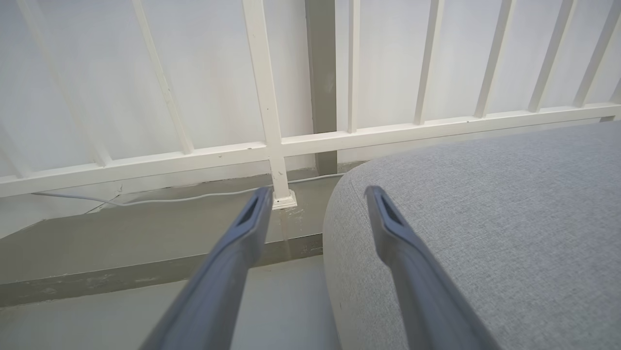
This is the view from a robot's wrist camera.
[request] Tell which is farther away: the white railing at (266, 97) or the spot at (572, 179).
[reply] white railing at (266, 97)
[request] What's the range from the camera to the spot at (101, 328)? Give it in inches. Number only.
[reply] 18.6
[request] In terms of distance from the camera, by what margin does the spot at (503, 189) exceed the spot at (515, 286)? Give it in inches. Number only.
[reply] 2.8
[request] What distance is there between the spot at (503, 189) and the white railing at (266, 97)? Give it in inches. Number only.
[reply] 18.0
